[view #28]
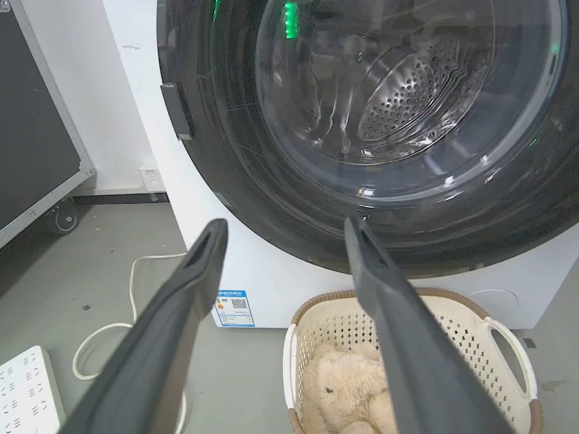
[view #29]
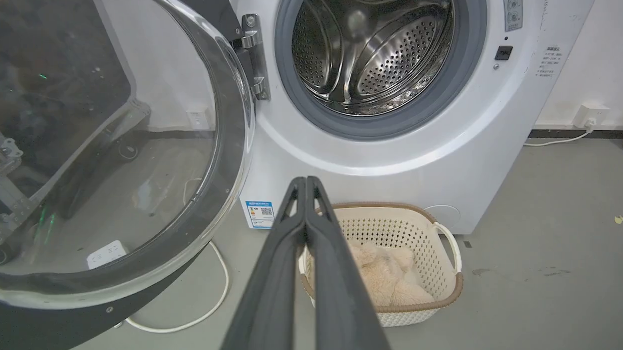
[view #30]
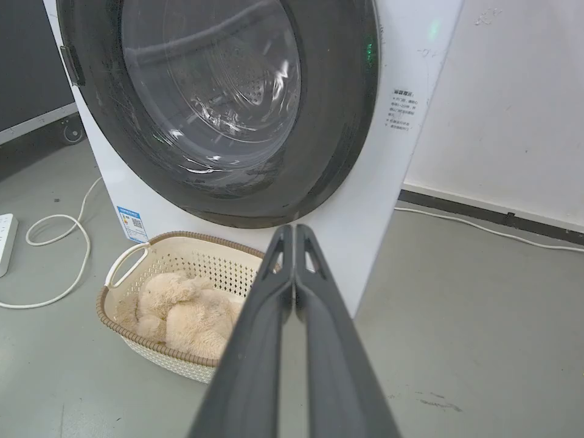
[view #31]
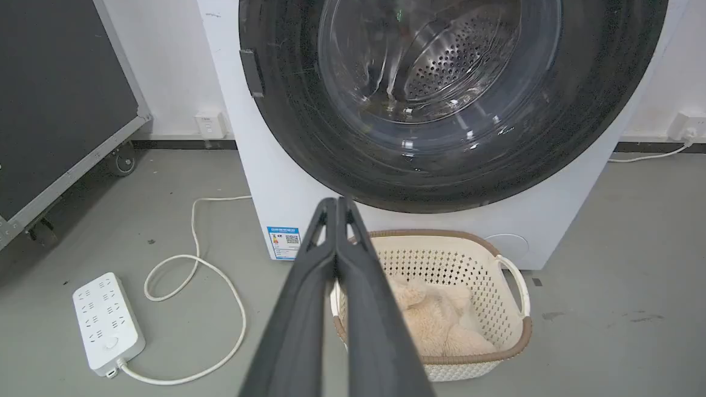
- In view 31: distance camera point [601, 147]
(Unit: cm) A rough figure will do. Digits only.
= 45
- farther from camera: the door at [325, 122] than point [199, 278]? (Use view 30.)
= no
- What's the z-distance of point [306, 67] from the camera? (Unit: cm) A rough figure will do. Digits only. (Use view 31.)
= 40
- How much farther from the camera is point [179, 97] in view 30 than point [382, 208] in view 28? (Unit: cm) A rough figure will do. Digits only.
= 13
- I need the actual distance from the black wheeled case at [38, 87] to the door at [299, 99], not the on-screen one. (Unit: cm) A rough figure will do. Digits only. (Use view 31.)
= 79
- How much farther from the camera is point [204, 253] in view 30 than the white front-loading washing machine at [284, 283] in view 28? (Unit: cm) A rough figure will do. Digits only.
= 13
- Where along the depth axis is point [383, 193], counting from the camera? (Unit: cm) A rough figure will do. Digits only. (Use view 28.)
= 40
